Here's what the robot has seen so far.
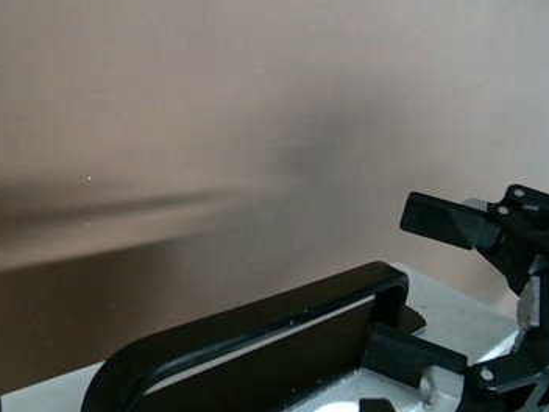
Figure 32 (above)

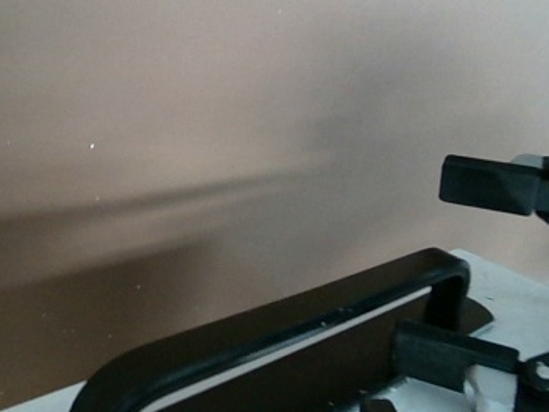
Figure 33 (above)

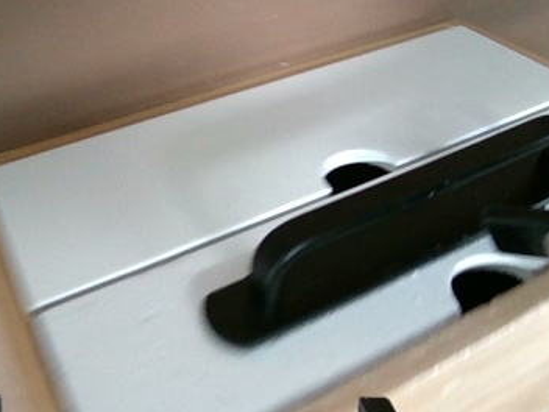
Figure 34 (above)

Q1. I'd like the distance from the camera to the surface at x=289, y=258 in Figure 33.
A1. Estimated at 43.1 cm.

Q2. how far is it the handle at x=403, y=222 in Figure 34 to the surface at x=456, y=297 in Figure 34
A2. Roughly 3.8 cm in a straight line.

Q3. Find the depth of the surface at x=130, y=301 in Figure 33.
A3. It's 33.5 cm away.

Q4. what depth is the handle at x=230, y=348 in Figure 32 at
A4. The depth is 21.3 cm.

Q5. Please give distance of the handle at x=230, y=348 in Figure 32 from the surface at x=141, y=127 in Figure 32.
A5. Just about 15.3 cm.

